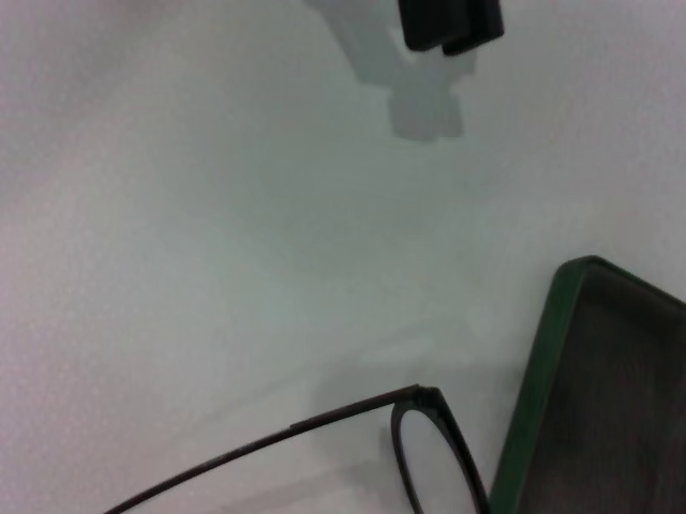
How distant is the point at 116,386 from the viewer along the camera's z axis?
0.197 m

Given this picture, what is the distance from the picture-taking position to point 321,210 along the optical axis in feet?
0.751

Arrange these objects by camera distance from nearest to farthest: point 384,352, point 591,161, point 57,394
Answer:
point 57,394 < point 384,352 < point 591,161

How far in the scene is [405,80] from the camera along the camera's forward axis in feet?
0.817

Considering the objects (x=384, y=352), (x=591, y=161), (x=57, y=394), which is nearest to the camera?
(x=57, y=394)

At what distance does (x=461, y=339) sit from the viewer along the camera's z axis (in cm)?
24.2

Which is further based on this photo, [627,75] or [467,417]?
[627,75]

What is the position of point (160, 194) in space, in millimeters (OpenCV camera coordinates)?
(-61, -21, 209)

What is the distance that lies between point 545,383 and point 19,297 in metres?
0.178

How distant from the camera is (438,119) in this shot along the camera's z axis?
0.252 meters

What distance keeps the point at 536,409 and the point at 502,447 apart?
0.064 feet

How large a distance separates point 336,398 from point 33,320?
0.319 ft

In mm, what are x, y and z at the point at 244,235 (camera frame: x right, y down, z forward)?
(-35, -8, 217)

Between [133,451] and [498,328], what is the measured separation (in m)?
0.137

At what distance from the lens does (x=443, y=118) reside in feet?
0.831

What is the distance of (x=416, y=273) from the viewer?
0.785 ft

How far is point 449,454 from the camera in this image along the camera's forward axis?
235 millimetres

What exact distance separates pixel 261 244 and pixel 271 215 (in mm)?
11

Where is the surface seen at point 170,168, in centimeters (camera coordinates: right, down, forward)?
(-5.8, -2.9, 21.2)

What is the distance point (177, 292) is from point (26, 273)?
4.3cm

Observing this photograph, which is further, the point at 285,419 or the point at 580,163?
the point at 580,163

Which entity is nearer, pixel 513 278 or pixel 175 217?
pixel 175 217

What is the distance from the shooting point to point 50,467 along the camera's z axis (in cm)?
18.7
